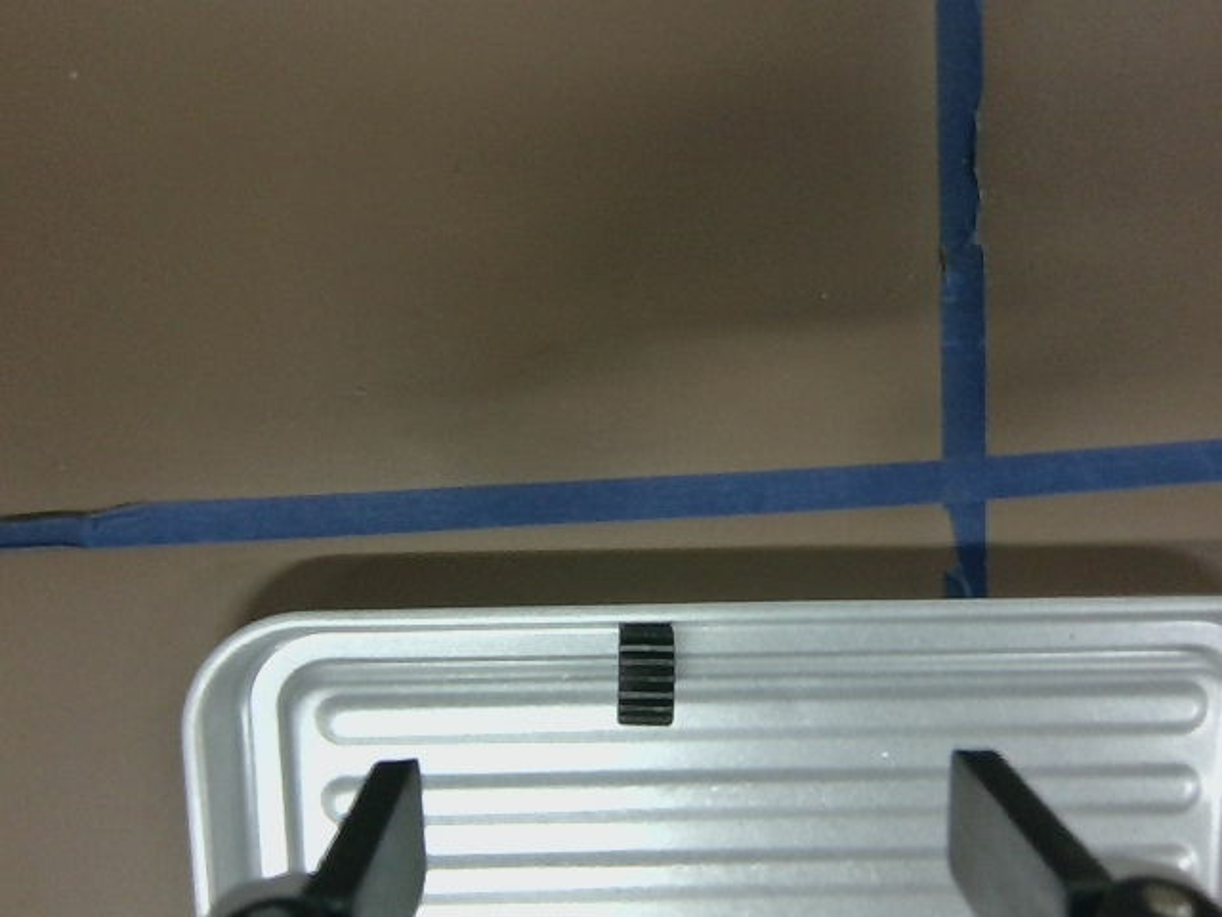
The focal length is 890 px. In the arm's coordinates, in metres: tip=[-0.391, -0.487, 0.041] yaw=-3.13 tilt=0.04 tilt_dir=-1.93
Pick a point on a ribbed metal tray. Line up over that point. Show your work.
Ribbed metal tray: pixel (791, 791)
Where the gripper would land: (668, 719)
Offset right in the image ≈ 0.030 m
Offset up in the image ≈ -0.025 m
Image right, in the arm's axes = (cos(yaw), sin(yaw)) = (cos(-3.13), sin(-3.13)) = (-1.000, -0.012)
Image up, in the arm's axes = (-sin(yaw), cos(yaw)) = (0.012, -1.000)
Move = offset right × image right + offset up × image up = 0.030 × (-1.000, -0.012) + (-0.025) × (0.012, -1.000) = (-0.030, 0.025) m
New position = tip + move = (-0.391, -0.487) + (-0.030, 0.025) = (-0.421, -0.462) m
Length of the move = √((-0.030)² + 0.025²) = 0.039 m
Lined up to begin with (within 0.02 m)? 0.039 ≥ 0.02, so no
